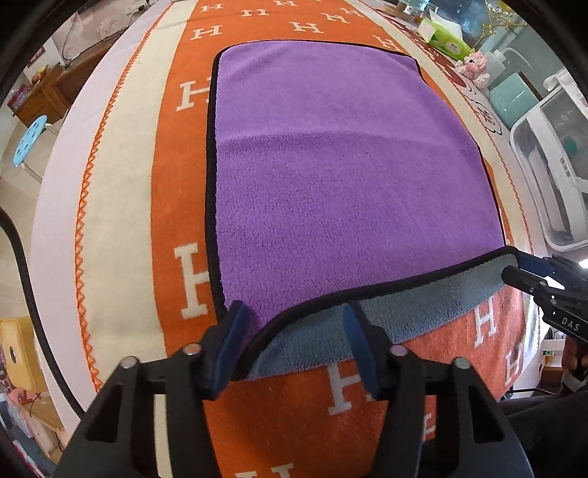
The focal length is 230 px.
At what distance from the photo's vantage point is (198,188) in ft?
0.470

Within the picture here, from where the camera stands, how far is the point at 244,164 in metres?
0.148

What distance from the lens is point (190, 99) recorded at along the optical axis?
0.526 ft

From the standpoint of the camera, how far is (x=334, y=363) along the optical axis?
0.131 metres

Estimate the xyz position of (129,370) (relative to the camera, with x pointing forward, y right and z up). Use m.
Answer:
(0.059, -0.061, -0.045)

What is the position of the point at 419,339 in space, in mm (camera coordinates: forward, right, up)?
(141, 95, -68)

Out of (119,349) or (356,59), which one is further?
(356,59)

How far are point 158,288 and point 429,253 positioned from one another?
0.635ft

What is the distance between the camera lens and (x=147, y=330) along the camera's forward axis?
0.390 ft

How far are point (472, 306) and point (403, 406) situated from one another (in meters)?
0.153

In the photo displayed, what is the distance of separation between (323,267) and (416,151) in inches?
5.69

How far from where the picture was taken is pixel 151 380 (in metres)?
0.063

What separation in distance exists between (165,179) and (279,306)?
0.398ft

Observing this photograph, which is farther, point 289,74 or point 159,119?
point 289,74

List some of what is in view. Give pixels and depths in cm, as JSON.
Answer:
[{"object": "towel", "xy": [349, 176], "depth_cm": 15.5}, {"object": "orange H-print blanket", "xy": [176, 176], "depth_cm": 14.3}]

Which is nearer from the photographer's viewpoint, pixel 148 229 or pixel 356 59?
pixel 148 229

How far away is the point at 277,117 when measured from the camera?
6.28 inches

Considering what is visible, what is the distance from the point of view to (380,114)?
0.581ft
